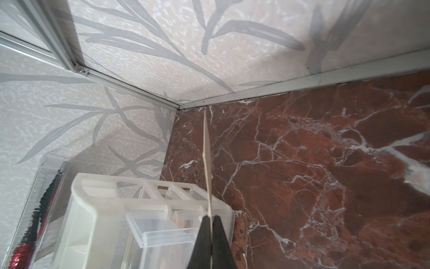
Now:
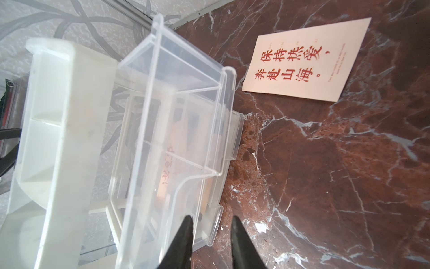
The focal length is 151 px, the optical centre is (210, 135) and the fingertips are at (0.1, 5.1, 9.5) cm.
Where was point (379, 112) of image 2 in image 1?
[338, 250]
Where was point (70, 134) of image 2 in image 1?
out of view
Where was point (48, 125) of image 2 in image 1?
[76, 252]
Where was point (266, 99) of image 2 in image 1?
[252, 201]
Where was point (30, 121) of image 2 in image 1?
[65, 249]
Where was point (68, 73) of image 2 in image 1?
[91, 230]
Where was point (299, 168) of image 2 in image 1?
out of view
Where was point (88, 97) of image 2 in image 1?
[101, 244]
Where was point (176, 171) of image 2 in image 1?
out of view
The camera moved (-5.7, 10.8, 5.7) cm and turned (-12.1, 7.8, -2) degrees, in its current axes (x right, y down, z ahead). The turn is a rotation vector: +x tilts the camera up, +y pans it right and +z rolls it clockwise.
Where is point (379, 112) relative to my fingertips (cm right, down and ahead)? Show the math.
Same point in image 1: (338, 250)
Lens distortion: small, but non-square pixels can throw off triangulation
Depth by eye ≈ 15.5 cm
Right of the camera ≈ 17.4 cm
Down from the camera ≈ -2.2 cm
From the fingertips = (right, down, depth) - fingertips = (17.4, -2.2, 15.5) - (0.1, 5.1, 9.5) = (17.3, -7.3, 6.0) cm
Between the fingers? no
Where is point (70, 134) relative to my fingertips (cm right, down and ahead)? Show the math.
Same point in image 1: out of view, so can't triangulate
Depth by eye ≈ 12.1 cm
Right of the camera = (x - centre x) * depth / focal length = (70 - 210) * 12.1 / 151 = -11.2 cm
Down from the camera = (y - centre y) * depth / focal length = (134 - 135) * 12.1 / 151 = -0.1 cm
From the fingertips = (right, down, depth) - fingertips = (-11.2, -0.1, 12.1) - (0.1, 5.1, 9.5) = (-11.3, -5.2, 2.6) cm
Between the fingers? no
